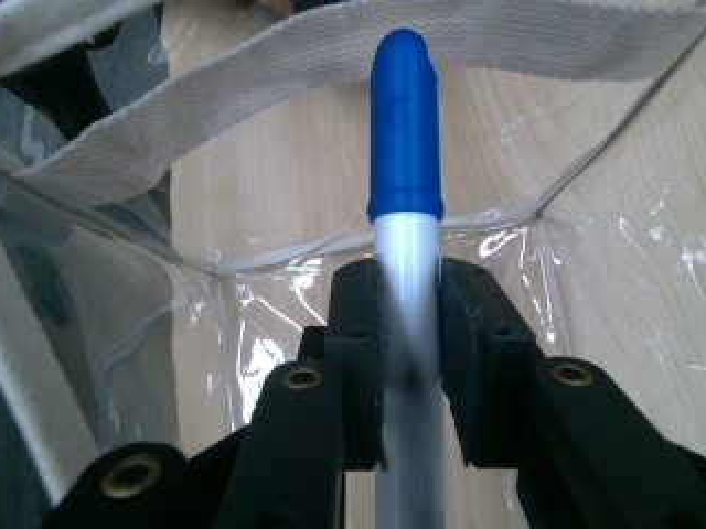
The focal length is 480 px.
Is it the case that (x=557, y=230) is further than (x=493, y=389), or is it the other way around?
(x=557, y=230)

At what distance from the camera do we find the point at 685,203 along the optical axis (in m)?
0.28

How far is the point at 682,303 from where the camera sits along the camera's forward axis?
0.870 ft

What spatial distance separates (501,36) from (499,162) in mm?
154

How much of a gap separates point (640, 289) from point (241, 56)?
24.9 centimetres

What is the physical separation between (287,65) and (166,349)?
8.31 inches

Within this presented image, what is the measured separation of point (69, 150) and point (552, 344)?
0.24 metres

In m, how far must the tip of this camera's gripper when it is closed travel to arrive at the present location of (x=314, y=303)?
0.17

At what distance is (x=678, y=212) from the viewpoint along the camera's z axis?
27.6cm

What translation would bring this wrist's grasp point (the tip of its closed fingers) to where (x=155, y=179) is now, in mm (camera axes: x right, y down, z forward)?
(-69, -33, 27)

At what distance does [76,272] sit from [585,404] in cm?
31.8

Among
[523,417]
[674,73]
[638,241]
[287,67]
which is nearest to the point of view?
[523,417]

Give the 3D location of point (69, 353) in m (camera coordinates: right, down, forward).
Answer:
(-0.168, 0.053, 0.288)

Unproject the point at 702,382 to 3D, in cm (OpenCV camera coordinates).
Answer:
(19.3, 6.5, 25.6)

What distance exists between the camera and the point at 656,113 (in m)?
0.29

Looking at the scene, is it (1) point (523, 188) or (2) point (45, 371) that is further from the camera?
(1) point (523, 188)

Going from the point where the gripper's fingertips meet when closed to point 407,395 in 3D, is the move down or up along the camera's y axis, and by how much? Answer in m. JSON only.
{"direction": "down", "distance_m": 0.018}

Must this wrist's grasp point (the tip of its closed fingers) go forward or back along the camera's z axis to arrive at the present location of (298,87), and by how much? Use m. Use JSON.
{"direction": "forward", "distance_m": 0.038}

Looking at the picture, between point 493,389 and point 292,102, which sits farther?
point 292,102

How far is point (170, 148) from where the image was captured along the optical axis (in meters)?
0.14

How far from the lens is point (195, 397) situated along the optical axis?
273 mm

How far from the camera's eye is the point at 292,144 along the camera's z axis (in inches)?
11.88

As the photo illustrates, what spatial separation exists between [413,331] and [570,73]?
0.332 feet

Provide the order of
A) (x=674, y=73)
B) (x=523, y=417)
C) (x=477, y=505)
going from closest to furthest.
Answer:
(x=523, y=417) → (x=477, y=505) → (x=674, y=73)

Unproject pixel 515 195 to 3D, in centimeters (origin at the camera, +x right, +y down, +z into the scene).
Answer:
(9.8, -4.2, 28.5)

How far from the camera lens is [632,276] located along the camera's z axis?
0.27 m

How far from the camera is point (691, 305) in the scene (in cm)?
26.5
